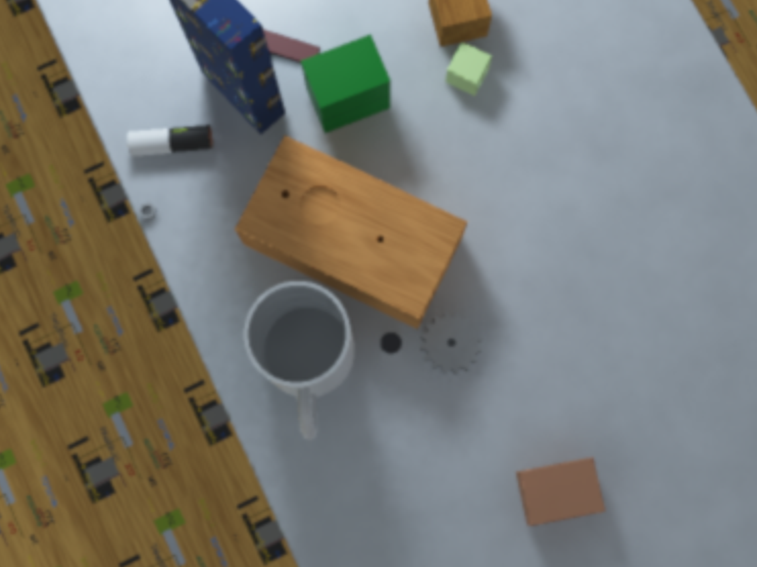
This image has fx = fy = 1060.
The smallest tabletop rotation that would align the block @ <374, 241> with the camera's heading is 62 degrees.
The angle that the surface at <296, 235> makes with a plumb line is 90 degrees.
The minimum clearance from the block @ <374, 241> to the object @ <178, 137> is 2.4 inches.
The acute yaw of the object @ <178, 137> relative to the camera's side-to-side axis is 5 degrees.
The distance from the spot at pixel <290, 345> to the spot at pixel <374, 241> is 4.6 inches.
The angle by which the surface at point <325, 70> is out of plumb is 90 degrees.
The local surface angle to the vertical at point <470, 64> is 89 degrees.
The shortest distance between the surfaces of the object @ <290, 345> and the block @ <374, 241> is 0.7 inches.
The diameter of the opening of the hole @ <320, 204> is 1.3 inches.
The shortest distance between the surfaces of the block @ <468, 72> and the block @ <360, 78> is 2.1 inches.
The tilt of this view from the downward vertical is 10 degrees.
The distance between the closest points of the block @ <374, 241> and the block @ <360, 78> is 1.2 inches.
